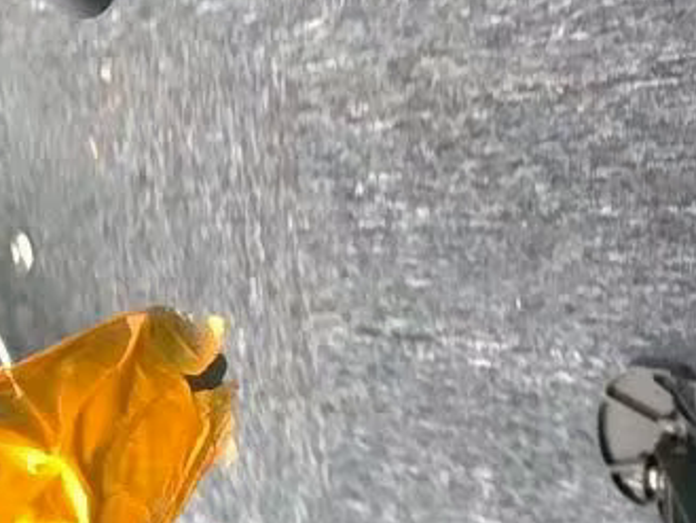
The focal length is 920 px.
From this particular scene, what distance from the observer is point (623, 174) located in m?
0.576

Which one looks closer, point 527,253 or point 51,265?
point 527,253

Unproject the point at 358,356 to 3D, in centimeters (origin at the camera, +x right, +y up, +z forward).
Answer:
(0.5, -7.3, 73.0)

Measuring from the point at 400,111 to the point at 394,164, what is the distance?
0.039 meters

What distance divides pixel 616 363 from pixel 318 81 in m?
0.290

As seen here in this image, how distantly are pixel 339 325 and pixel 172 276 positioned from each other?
193 millimetres

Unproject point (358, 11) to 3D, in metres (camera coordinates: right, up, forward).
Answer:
(0.006, 0.183, 0.667)

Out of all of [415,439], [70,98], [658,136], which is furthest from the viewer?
[70,98]

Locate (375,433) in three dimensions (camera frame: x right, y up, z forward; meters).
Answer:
(0.018, -0.131, 0.732)

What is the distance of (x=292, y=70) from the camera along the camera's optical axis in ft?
2.341

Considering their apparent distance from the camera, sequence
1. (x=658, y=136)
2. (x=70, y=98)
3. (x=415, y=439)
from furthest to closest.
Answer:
(x=70, y=98)
(x=415, y=439)
(x=658, y=136)

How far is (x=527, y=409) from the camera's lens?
648mm

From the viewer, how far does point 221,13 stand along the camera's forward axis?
748 millimetres

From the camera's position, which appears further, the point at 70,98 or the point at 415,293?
the point at 70,98

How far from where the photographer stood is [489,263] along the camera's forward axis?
64.3 centimetres

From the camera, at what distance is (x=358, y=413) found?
741 mm

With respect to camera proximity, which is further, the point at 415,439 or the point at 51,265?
the point at 51,265

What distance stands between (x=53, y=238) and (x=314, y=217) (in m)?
0.361

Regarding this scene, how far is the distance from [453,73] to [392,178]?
0.300 feet

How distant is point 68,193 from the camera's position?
91.9 cm

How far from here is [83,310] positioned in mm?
939

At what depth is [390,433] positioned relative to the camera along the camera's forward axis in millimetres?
725

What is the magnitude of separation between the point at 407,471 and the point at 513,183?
24.2 centimetres
